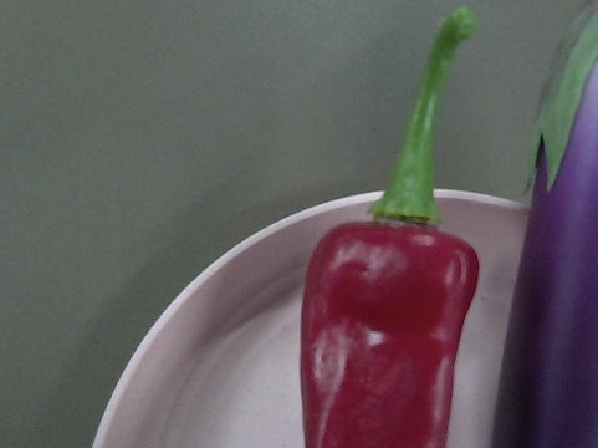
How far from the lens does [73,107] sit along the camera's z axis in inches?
9.06

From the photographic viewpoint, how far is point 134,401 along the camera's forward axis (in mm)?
182

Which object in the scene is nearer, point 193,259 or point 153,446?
point 153,446

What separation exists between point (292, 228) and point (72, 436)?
0.109 m

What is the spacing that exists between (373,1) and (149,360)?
0.158 meters

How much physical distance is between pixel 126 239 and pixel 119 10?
0.095m

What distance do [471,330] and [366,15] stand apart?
12.7 cm

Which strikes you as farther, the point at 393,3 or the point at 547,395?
the point at 393,3

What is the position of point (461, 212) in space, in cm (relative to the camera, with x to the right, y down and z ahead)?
(5.3, -0.4, 18.7)

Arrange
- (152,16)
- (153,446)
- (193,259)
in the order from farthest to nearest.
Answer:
(152,16) → (193,259) → (153,446)

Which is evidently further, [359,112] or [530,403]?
[359,112]

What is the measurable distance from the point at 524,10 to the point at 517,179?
69 mm

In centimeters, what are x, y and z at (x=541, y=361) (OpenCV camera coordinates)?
(6.8, 3.8, 15.9)

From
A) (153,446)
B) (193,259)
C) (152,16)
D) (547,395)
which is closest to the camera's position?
(547,395)

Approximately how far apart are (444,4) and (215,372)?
0.164 metres

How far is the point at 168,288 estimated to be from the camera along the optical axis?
0.213m

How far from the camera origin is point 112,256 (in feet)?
0.713

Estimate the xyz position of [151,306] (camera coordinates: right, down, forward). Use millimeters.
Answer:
(-54, 30, 212)

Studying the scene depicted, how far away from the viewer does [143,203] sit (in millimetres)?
220

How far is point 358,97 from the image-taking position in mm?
221

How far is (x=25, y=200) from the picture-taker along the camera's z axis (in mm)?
225

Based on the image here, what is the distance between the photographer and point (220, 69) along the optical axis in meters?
0.228

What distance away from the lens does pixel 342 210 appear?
0.186 metres
